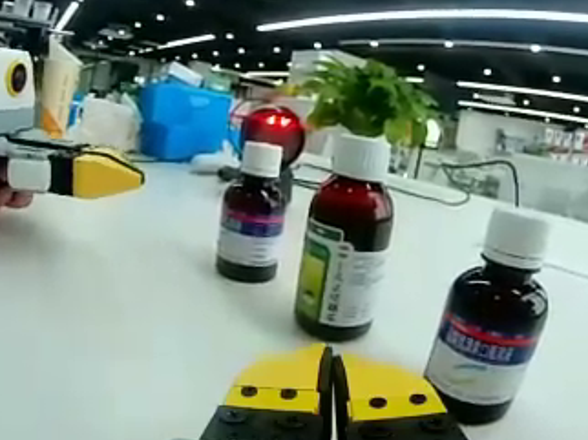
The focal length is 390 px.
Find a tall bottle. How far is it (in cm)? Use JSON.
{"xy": [252, 199], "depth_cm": 26.4}
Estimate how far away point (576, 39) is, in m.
4.031
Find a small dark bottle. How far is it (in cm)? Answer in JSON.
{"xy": [497, 303], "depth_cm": 14.2}
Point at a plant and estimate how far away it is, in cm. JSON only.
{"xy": [367, 99], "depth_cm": 92.5}
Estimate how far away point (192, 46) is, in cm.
543.2
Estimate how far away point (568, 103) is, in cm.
465.3
